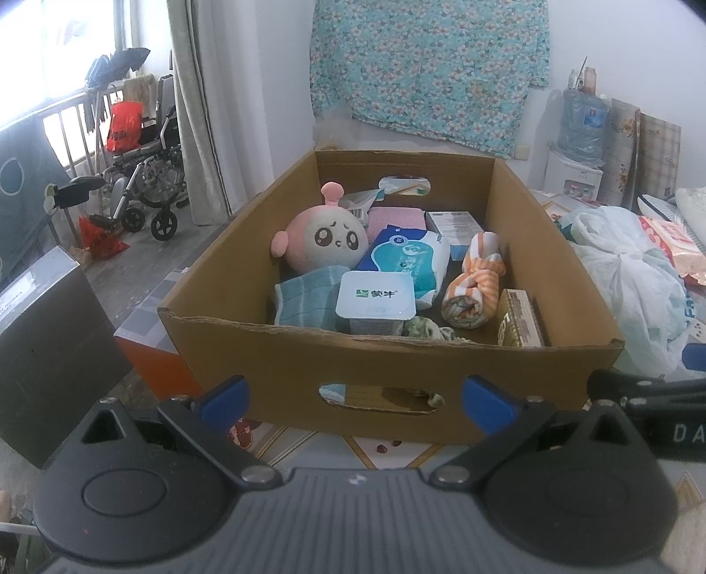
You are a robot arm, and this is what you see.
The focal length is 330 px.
How far does the teal cloth at (x=304, y=300) lie from the point of view of this shot?

30.5 cm

Depth comparison between the open cardboard box at (x=387, y=362) and the blue wipes pack at (x=405, y=260): which is farther?

The blue wipes pack

Quick one: depth of the orange striped rolled cloth at (x=473, y=282)?

33.0 cm

Could you tell me how far apart the open cardboard box at (x=387, y=362) and the teal cloth at (x=304, y=300) really are?

15.0 cm

Which of the wheelchair at (x=146, y=186) or the yogurt cup at (x=376, y=304) is the shorter distance from the camera?

The yogurt cup

